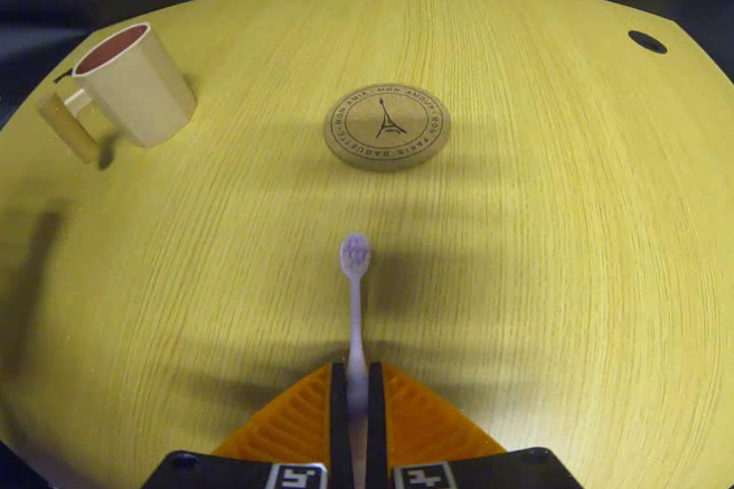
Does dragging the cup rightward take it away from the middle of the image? no
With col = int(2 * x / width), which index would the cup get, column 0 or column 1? column 0
